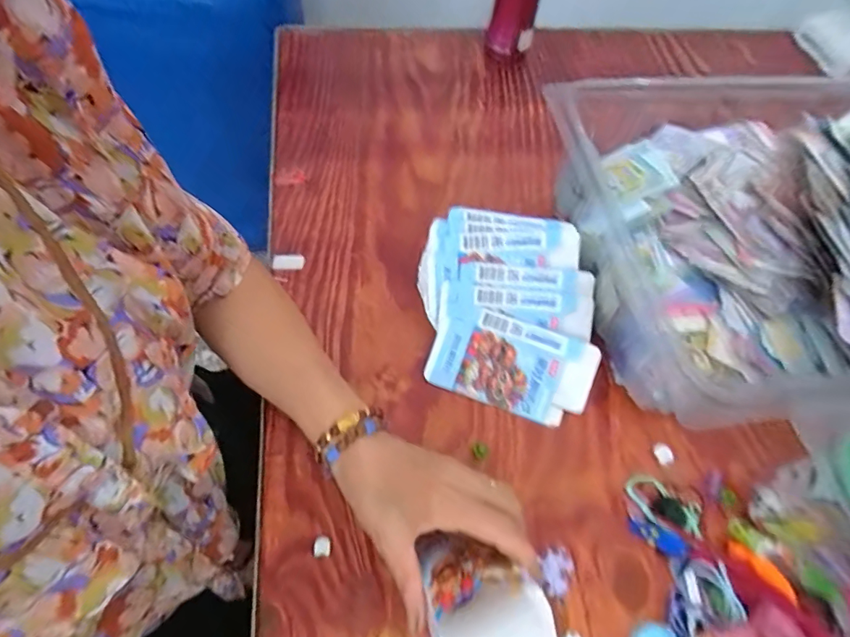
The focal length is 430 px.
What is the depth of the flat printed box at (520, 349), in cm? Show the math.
Edge pixels: (437, 327), (592, 384)
Actual size ≈ 15.7 cm
Size in the image = √((592 − 437)² + (384 − 327)²) = 165 px
Depth = focal length × actual size ÷ size in the image = 430 × 15.7 ÷ 165 = 40.9 cm
